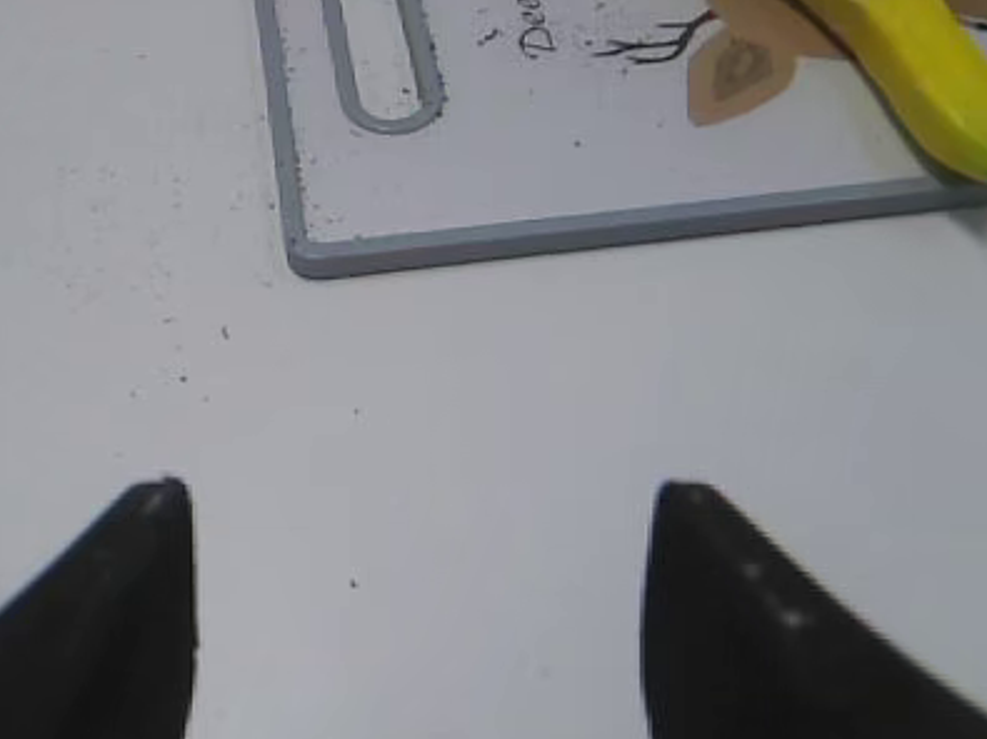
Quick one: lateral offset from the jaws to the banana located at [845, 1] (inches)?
Around 6.6 inches to the right.
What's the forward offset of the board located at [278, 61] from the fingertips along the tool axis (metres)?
Approx. 0.380 metres.
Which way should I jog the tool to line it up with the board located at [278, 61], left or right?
Left, as far as I can tell.
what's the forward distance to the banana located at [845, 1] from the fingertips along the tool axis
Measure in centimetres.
Something like 37.9 centimetres.
